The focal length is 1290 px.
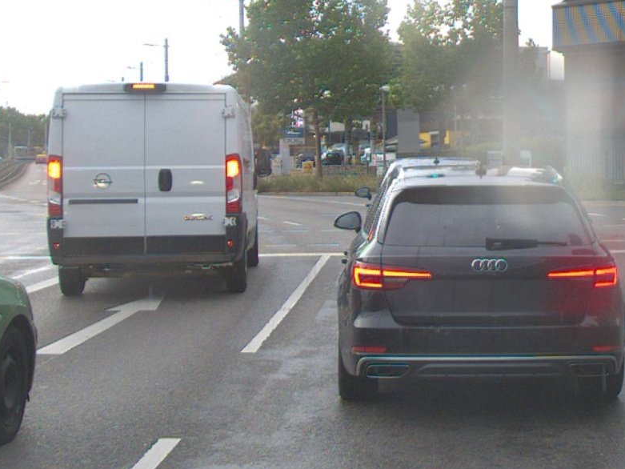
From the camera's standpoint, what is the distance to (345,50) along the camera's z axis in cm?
5630

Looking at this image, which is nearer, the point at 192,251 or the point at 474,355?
the point at 474,355

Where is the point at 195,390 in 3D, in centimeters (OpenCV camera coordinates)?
(-74, 96, 859)

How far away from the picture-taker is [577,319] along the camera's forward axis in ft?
23.6

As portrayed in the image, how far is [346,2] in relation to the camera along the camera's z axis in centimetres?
5742

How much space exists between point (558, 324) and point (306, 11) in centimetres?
4947

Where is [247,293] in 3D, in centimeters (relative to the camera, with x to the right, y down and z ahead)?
(-70, 61, 1459)

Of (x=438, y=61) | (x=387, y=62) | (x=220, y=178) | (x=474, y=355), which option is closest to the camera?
(x=474, y=355)

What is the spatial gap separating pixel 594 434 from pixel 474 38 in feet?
135

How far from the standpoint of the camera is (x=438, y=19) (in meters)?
49.2

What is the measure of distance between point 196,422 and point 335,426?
839 millimetres

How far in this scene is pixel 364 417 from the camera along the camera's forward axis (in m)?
7.27

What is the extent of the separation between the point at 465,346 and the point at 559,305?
1.94 feet

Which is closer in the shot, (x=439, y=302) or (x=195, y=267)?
(x=439, y=302)

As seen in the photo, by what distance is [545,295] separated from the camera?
7.11m

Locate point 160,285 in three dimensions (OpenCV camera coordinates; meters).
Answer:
(-1.79, 0.57, 15.85)

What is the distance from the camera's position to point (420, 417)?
728 centimetres

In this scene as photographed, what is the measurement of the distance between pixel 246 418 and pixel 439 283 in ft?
4.51

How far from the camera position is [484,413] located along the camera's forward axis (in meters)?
7.26

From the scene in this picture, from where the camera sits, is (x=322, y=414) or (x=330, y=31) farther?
(x=330, y=31)

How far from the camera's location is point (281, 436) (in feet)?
24.1

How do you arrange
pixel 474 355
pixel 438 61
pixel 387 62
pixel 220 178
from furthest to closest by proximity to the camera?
1. pixel 387 62
2. pixel 438 61
3. pixel 220 178
4. pixel 474 355

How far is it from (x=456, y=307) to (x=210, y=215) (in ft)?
22.7
